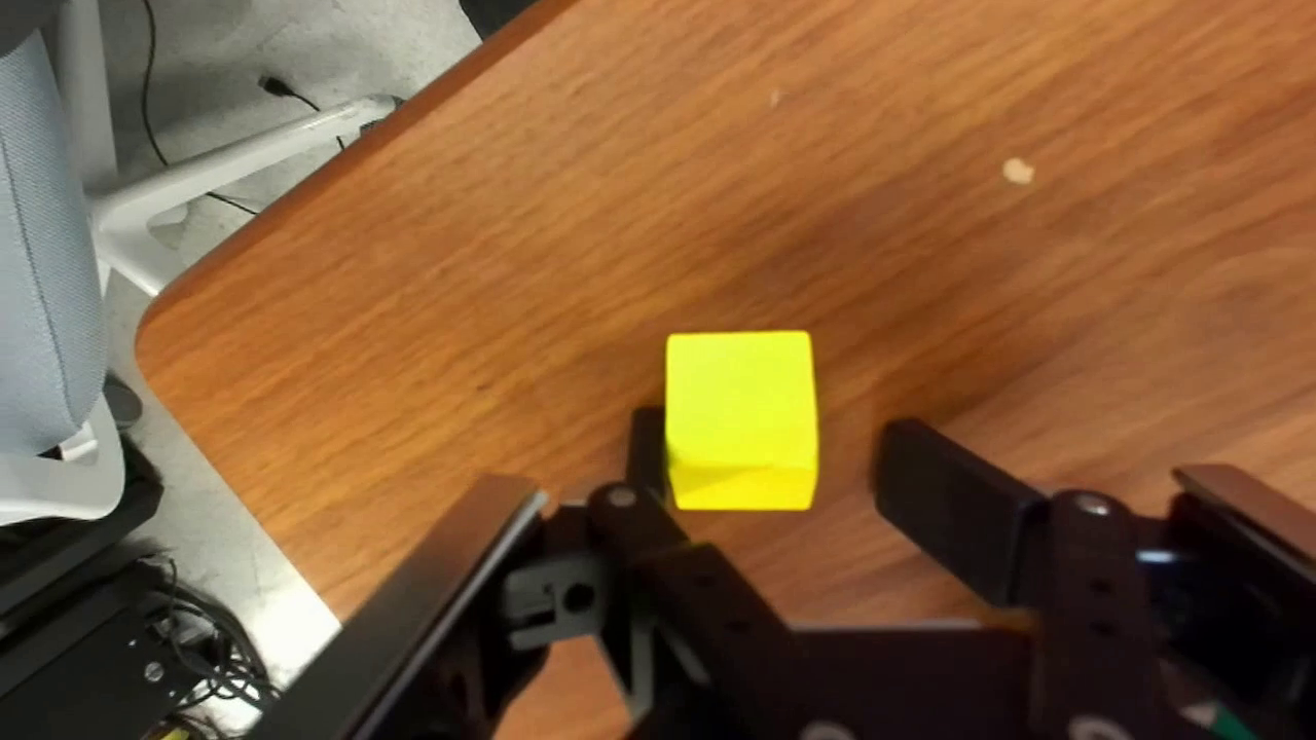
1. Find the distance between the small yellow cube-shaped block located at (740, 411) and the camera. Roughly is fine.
Around 15 centimeters
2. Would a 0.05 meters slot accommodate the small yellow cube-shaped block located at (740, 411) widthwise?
Yep
